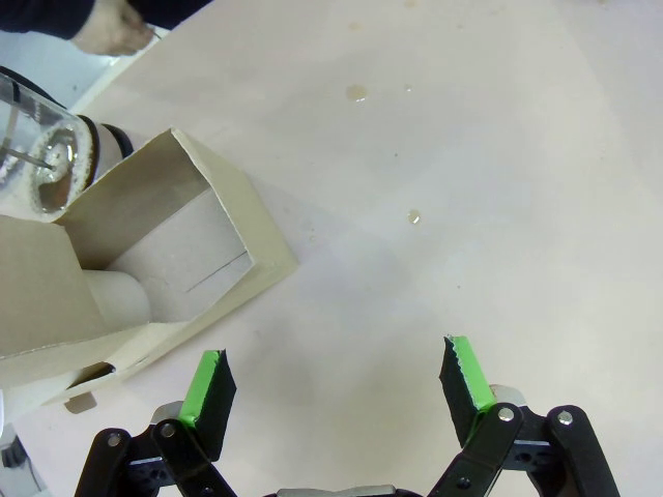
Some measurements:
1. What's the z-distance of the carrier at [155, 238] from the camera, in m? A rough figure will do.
around 0.26 metres
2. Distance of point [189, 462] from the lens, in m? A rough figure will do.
around 0.08 metres
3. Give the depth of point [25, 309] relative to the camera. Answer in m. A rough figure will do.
around 0.11 metres
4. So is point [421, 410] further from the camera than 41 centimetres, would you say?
no
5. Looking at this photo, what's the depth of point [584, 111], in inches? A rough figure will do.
around 9 inches
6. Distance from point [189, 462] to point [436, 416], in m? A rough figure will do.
around 0.19 metres
